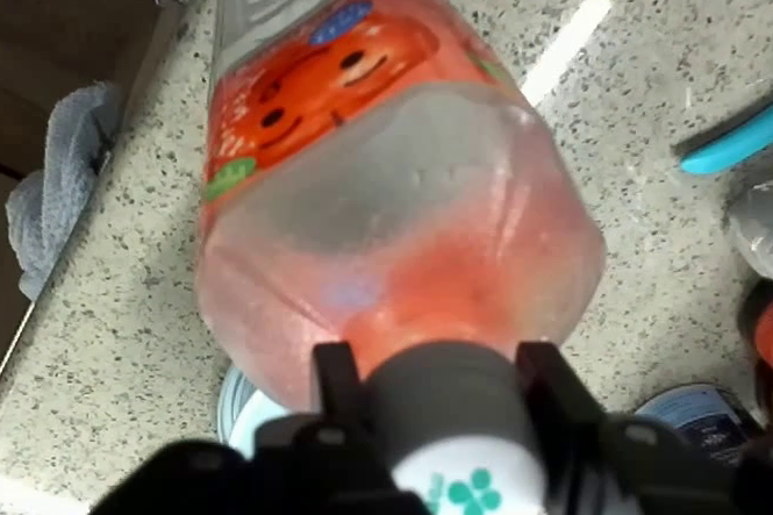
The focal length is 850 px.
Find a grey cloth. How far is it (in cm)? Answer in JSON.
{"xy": [47, 200], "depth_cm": 53.3}
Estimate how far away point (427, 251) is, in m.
0.174
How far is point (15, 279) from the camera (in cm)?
104.1
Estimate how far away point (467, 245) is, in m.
0.174
